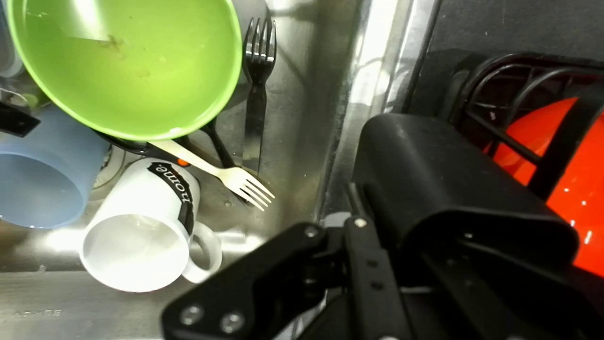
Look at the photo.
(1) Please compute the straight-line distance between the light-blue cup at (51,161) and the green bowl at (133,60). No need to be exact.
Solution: 4 inches
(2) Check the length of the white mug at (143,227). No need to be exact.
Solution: 5 inches
